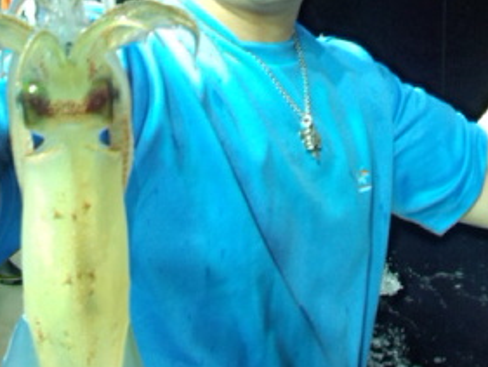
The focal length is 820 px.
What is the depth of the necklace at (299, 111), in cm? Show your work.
Endpoints: (294, 44), (321, 148)
True size ~ 10.2 cm
Size in pixels = sqrt((321 - 294)**2 + (148 - 44)**2) = 107 px
Distance = focal length * true size / size in pixels = 820 * 10.2 / 107 = 78.2 cm
